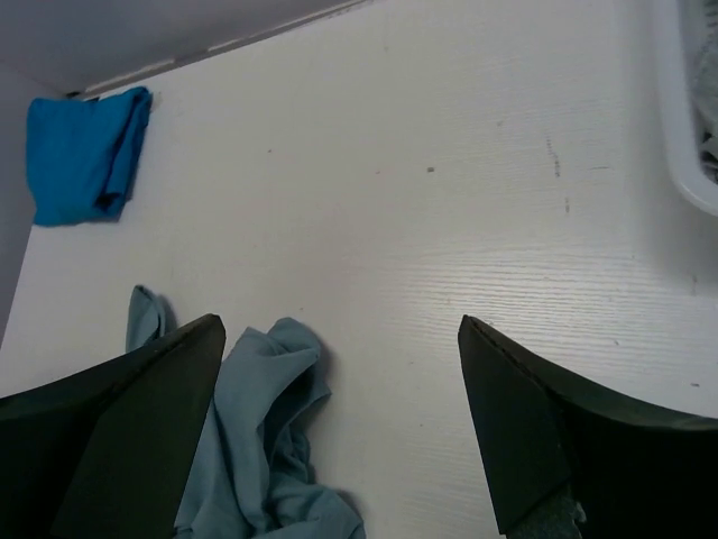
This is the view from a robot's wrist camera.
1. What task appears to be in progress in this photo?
The task appears to be folding cloth items.
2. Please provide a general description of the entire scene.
The photo shows a white, slightly marked surface with a neatly folded bright blue cloth item in the upper left corner and a crumpled grey-blue cloth item at the lower left. Part of a white container is visible at the right edge, and dark gripper fingers extend into view from the bottom.
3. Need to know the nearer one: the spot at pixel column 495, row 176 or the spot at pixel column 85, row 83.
spot at pixel column 495, row 176
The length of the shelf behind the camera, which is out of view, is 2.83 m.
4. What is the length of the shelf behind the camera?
The shelf behind the camera is 2.83 m long.
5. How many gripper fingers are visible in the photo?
Two gripper fingers are visible.
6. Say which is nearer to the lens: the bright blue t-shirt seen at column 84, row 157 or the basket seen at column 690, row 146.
basket
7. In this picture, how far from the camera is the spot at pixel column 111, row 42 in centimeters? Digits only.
65.7
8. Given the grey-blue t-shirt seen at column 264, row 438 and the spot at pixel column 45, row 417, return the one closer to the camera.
spot at pixel column 45, row 417
